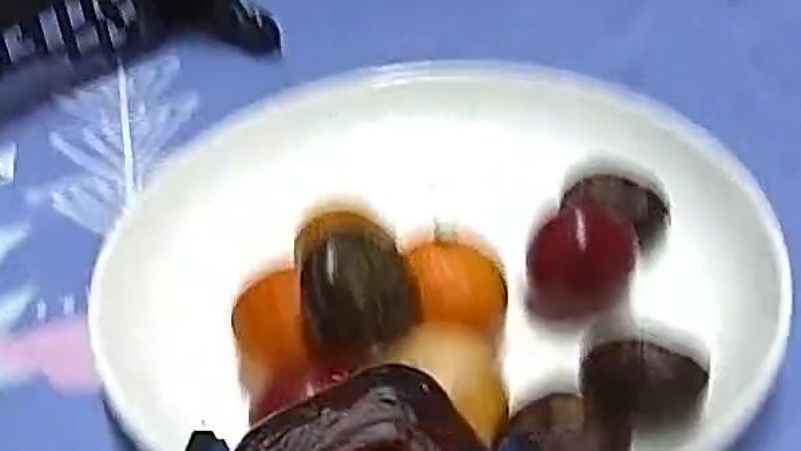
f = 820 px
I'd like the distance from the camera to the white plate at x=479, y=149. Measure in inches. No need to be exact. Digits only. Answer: 15
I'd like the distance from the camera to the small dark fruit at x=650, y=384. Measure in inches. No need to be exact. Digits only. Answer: 9
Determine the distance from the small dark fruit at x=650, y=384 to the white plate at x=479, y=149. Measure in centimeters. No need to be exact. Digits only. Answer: 18
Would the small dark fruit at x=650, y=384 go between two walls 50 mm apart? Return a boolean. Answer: True
